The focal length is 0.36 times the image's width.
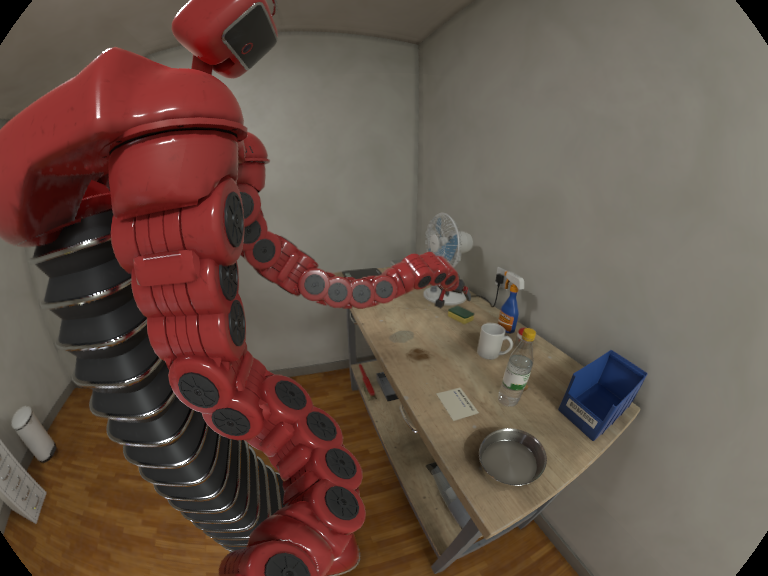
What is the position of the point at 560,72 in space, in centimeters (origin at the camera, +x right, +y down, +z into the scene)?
(62.2, -76.0, 60.7)

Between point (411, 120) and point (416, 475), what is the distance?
6.786ft

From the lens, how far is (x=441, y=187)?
5.008 feet

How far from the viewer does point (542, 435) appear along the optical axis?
1.684 feet

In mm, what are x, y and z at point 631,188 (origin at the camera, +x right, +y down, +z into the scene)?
(707, -284, 518)

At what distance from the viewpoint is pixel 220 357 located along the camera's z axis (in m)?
0.249

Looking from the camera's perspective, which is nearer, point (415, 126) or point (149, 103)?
point (149, 103)

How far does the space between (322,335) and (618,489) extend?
1977 mm

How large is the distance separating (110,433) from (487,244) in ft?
4.785

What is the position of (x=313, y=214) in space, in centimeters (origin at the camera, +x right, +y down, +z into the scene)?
(-44.7, -46.6, 165.6)

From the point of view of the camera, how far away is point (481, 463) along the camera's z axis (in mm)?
430

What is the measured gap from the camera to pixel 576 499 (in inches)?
26.81

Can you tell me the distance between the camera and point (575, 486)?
704mm

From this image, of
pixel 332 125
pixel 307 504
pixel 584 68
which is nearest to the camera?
pixel 307 504

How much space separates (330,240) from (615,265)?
156.5 cm

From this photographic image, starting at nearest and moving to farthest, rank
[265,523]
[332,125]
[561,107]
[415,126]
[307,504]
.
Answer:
[265,523]
[307,504]
[561,107]
[332,125]
[415,126]

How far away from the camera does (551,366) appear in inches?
29.90

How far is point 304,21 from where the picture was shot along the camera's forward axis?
1.040 metres

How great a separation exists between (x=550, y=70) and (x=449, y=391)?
1157mm

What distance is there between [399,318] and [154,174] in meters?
0.995

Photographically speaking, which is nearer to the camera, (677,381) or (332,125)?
(677,381)

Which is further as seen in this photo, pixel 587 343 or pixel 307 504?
pixel 587 343

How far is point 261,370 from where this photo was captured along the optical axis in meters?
0.338
